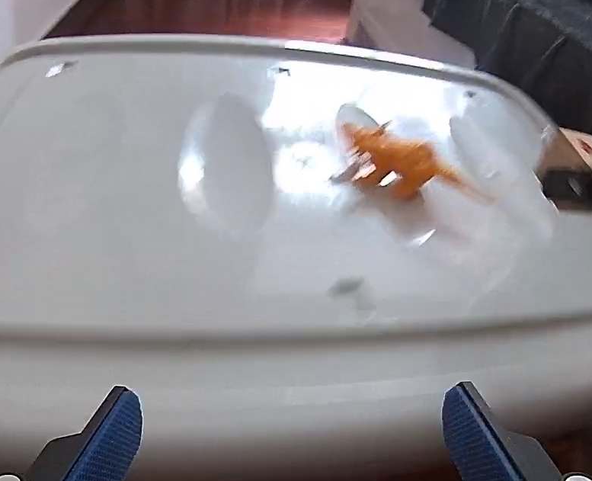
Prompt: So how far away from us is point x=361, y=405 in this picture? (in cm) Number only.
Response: 21.2

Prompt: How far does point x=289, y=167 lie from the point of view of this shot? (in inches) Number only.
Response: 13.7

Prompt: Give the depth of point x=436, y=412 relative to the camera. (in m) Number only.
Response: 0.214

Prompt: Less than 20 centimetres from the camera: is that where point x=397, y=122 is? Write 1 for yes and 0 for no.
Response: 0

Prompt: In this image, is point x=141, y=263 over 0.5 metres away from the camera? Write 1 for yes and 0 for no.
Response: 0

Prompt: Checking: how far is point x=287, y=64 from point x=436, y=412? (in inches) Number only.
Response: 15.2

